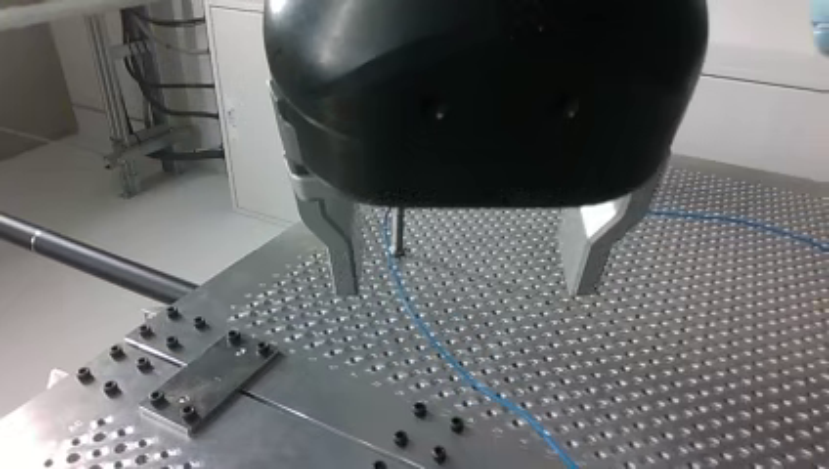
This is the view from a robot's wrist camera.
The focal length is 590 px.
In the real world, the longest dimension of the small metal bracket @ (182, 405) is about 9.5 cm.
